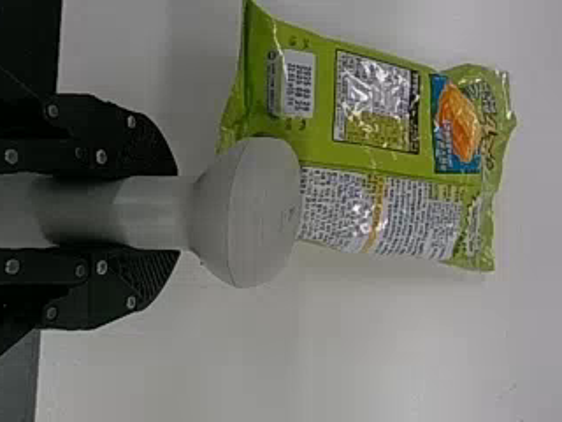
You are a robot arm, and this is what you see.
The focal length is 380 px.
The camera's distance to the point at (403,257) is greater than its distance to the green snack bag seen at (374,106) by 0.067 m.
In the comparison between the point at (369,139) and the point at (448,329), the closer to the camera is the point at (369,139).
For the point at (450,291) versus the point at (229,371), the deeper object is the point at (450,291).
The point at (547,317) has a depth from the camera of 0.352 m.
